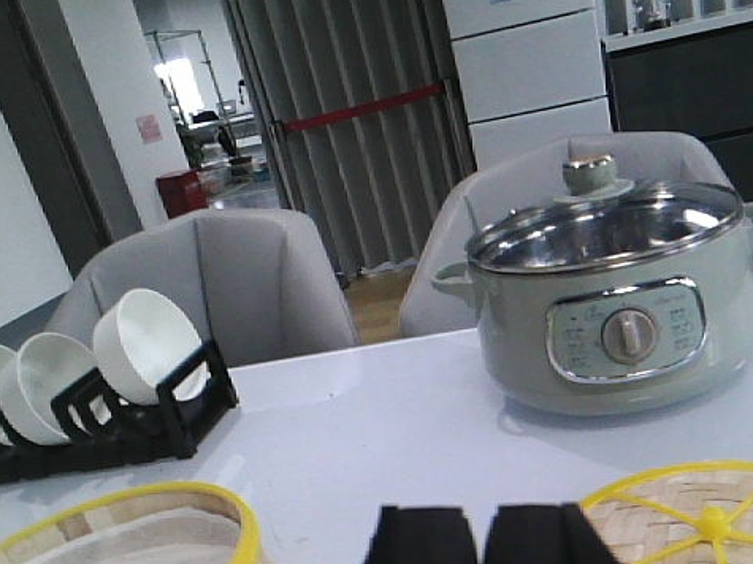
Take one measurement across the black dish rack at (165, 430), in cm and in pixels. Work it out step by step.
True size: about 9.7 cm
Edge pixels: (86, 375), (110, 467)
Apparent size = sqrt((110 - 86)^2 + (467 - 375)^2) = 95 px
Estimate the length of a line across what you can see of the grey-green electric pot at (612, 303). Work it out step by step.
True size: about 17.7 cm
Edge pixels: (598, 198), (644, 407)
Apparent size = sqrt((644 - 598)^2 + (407 - 198)^2) = 214 px
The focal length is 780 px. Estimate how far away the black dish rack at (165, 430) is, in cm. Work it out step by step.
Depth = focal length * true size / apparent size = 780 * 9.7 / 95 = 79.6 cm
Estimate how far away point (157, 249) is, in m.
1.098
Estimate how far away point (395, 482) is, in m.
0.627
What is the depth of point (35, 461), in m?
0.779
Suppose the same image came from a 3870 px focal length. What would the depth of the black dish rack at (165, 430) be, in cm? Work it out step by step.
Depth = focal length * true size / apparent size = 3870 * 9.7 / 95 = 395.1 cm
